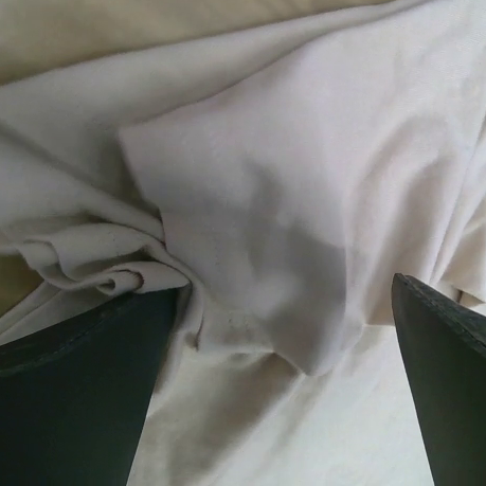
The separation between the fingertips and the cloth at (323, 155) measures 0.05 m.
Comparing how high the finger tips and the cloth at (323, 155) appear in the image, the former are lower.
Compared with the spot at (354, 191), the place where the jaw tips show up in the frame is lower.
